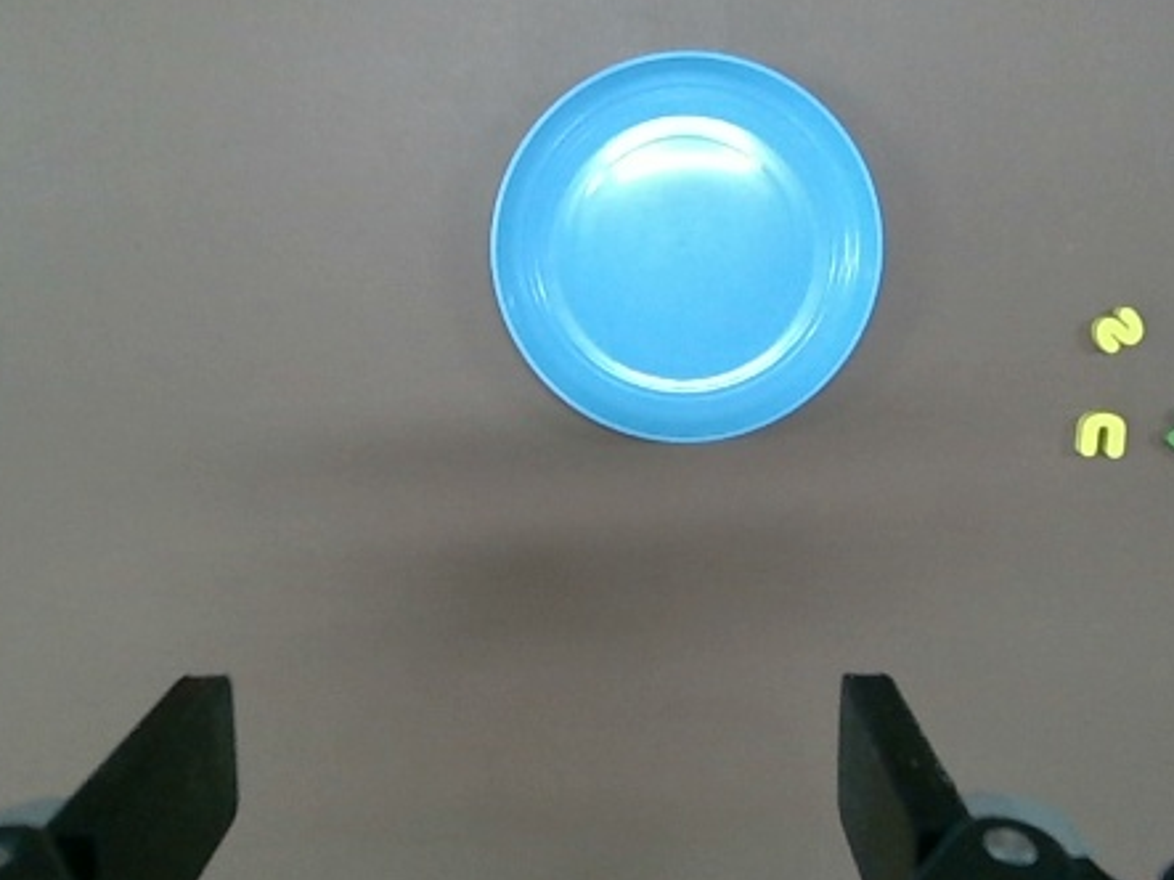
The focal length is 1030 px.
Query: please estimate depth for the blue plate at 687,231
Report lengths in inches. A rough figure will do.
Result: Estimated at 21 in.
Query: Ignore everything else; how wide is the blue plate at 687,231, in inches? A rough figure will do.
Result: 8 in, roughly.
